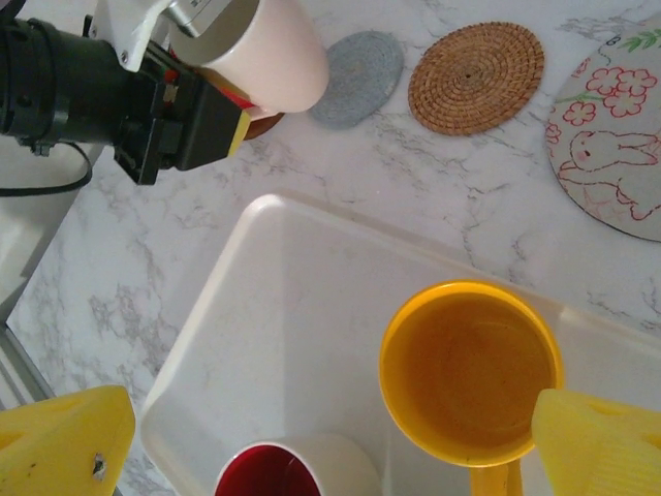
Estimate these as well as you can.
L/R offset to the white tray at pixel (279, 310) from the tips?
[1] right 48 millimeters
[2] left 48 millimeters
[2]
What left/right and up/down correction puts the white cup at pixel (271, 47) dead ahead of the jaws?
[1] left 41 millimeters, up 83 millimeters
[2] right 41 millimeters, down 83 millimeters
[3] right 41 millimeters, up 83 millimeters
[4] left 41 millimeters, down 83 millimeters
[1]
How much up or down, in end-effector terms, separates the jaws' aim from the grey felt coaster at pixel (355, 65)?
[1] up 72 millimeters
[2] down 72 millimeters
[1]
how much further does the gripper need to advance to be level with the white tray at pixel (279, 310)
[1] 473 millimeters
[2] 234 millimeters
[2]
Distance, please: fingertips to the woven coaster at pixel (476, 76).
[1] 322 millimeters
[2] 634 millimeters
[1]
Is the bunny-print coaster at pixel (608, 155) located at the right of the gripper, in this picture?
[1] Yes
[2] No
[1]
How much reach is still needed along the approach axis to get level with the yellow cup at pixel (469, 372)?
[1] 213 millimeters
[2] 136 millimeters
[2]
can u tell if the grey felt coaster at pixel (355, 65) is left or right of gripper
[1] right
[2] left
[1]
